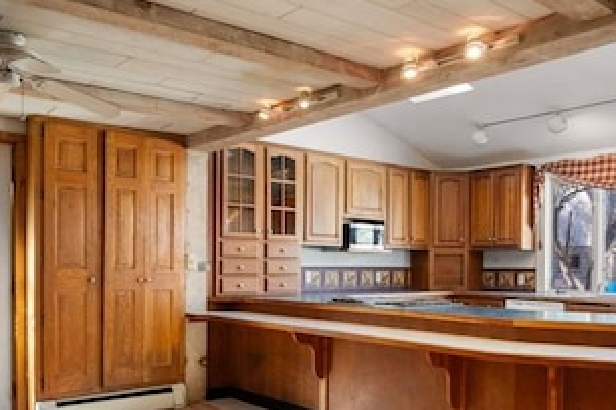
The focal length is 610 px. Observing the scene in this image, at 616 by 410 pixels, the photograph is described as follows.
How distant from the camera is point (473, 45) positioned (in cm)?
309

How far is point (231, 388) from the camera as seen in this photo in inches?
220

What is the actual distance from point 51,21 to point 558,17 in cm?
230

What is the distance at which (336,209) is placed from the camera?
6.36 metres

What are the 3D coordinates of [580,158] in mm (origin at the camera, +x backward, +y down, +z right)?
(-6387, -460, 2836)

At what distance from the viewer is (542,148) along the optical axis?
653 centimetres

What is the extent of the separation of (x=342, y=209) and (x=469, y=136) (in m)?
1.57

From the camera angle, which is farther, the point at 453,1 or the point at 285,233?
the point at 285,233

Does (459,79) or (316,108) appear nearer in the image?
(459,79)

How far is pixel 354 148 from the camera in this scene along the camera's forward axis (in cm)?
663

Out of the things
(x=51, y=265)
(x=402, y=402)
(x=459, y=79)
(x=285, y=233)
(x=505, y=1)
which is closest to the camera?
(x=505, y=1)

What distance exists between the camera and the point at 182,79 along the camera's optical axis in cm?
393

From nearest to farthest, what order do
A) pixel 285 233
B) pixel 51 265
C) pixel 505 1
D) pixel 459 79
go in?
pixel 505 1 < pixel 459 79 < pixel 51 265 < pixel 285 233

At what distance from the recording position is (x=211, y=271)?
18.2ft

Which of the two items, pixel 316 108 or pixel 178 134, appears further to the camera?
pixel 178 134

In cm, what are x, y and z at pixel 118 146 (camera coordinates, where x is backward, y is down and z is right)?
(-508, -45, -154)

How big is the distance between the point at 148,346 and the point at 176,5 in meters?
3.15

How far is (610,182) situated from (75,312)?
16.9 ft

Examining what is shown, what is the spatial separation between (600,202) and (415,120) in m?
2.21

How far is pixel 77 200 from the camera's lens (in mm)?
4844

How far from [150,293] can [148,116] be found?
4.91 ft

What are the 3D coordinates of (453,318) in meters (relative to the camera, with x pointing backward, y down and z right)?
(-3.68, 0.70, 0.89)

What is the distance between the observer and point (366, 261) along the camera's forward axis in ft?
22.8
